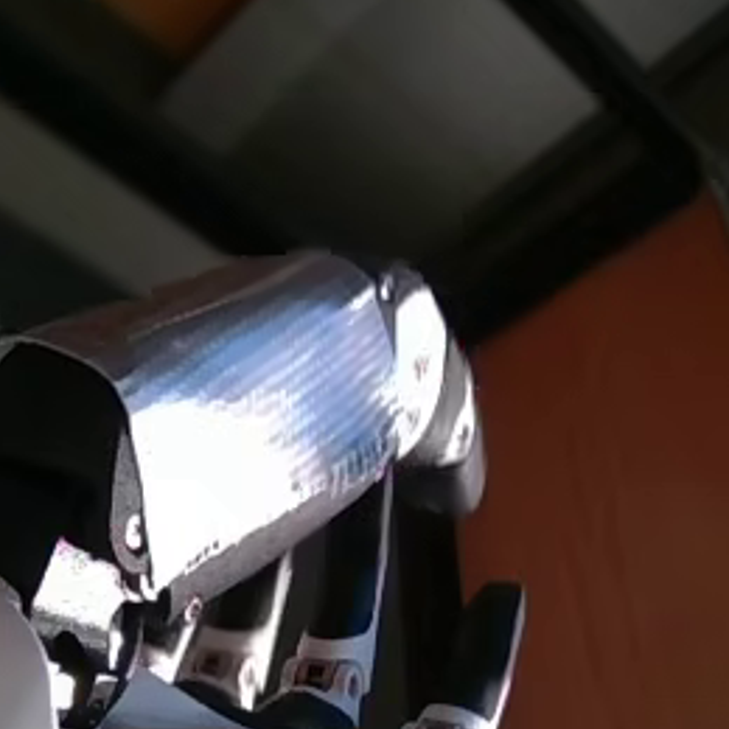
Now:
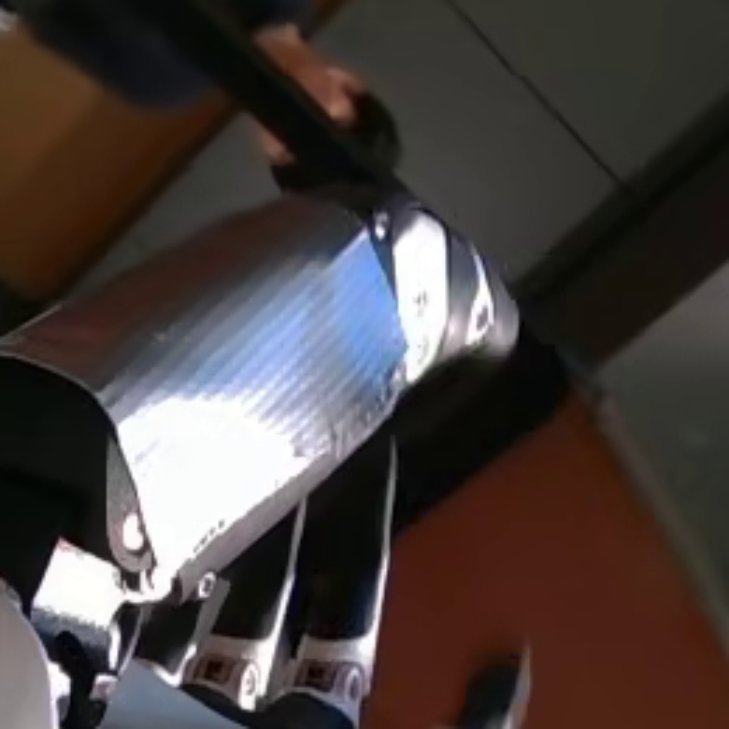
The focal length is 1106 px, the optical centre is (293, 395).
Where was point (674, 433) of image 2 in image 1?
out of view
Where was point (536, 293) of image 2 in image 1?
[691, 64]
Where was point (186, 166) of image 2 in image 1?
out of view
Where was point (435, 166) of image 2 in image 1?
out of view
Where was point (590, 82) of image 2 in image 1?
out of view
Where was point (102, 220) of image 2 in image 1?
out of view
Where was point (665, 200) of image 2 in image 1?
out of view
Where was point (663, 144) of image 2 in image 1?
out of view
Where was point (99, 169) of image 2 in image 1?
out of view
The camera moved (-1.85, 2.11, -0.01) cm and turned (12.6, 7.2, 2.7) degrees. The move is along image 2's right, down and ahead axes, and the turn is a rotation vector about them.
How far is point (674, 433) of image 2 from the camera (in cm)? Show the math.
Same point in image 1: out of view, so can't triangulate
Depth by eye: about 228.6 cm
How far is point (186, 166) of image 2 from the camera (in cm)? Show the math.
Same point in image 1: out of view, so can't triangulate
Depth by eye: about 230.2 cm
